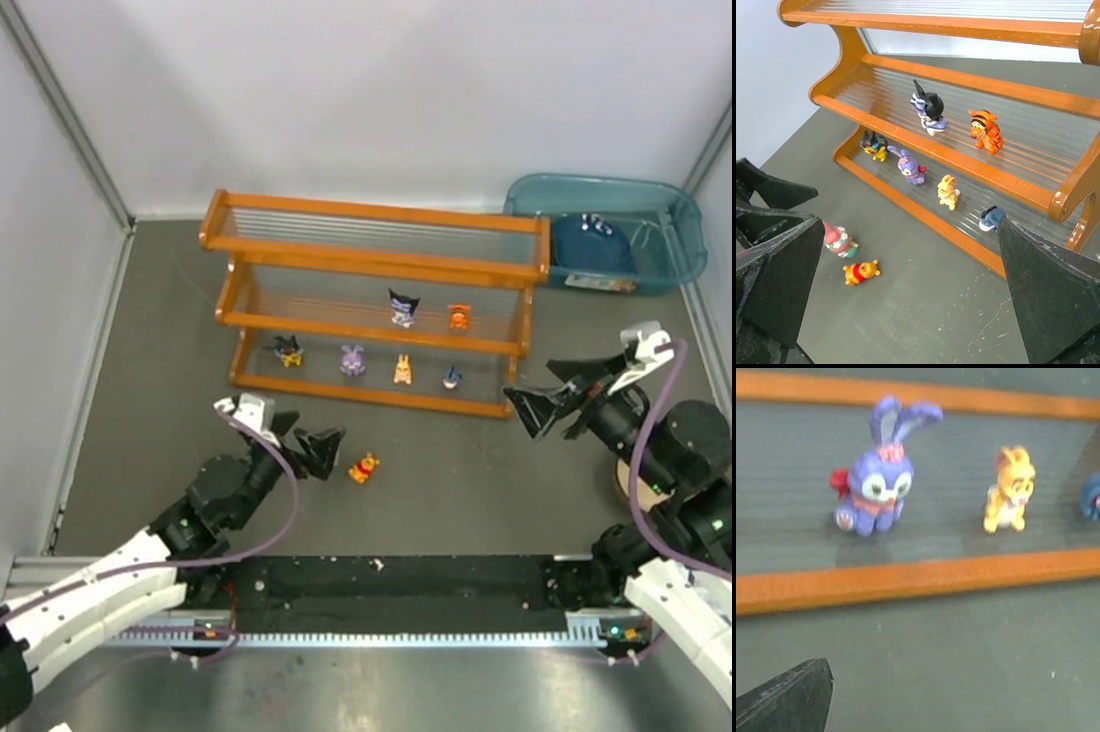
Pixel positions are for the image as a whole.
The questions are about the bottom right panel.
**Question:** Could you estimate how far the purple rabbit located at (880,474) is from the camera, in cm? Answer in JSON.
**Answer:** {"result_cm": 26.1}

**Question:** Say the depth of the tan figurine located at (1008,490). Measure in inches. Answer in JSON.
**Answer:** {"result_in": 12.1}

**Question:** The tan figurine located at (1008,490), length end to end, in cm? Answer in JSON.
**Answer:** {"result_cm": 5.4}

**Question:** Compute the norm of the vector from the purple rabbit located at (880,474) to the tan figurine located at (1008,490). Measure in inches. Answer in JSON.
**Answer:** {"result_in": 3.4}

